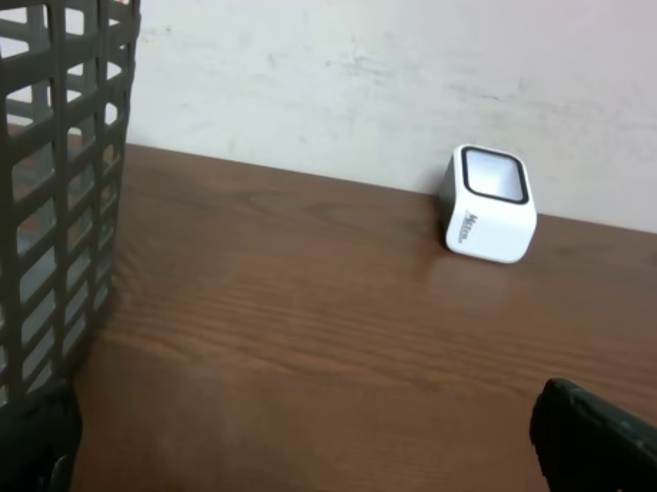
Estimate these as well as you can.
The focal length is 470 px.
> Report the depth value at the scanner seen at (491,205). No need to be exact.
Approximately 48 centimetres.
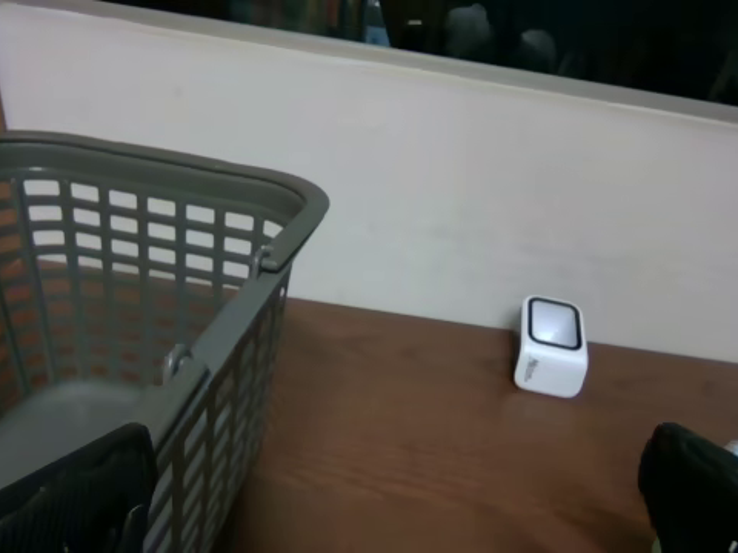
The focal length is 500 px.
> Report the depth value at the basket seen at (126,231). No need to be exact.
Approximately 46 centimetres.
